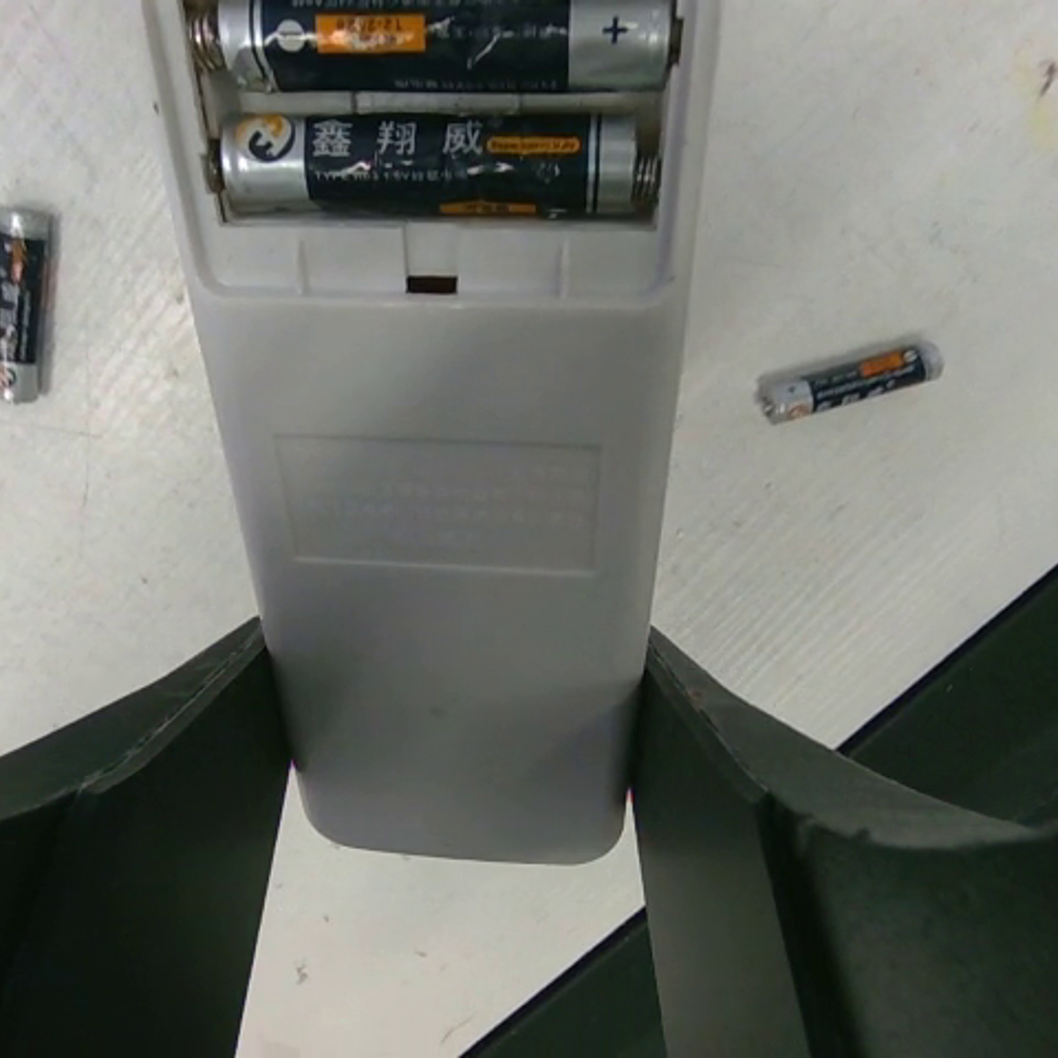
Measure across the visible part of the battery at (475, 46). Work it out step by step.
Real span ≈ 4.5 cm
Edges: (192, 46), (677, 46)
Span in pixels = 677 − 192 = 485 px
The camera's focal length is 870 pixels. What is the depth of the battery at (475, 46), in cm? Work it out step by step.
Distance = focal length × real span / span in pixels = 870 × 4.5 / 485 = 8.1 cm
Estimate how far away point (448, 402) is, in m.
0.094
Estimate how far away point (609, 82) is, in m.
0.079
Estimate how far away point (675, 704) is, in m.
0.105
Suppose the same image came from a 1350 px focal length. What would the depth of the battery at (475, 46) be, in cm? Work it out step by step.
Distance = focal length × real span / span in pixels = 1350 × 4.5 / 485 = 12.5 cm
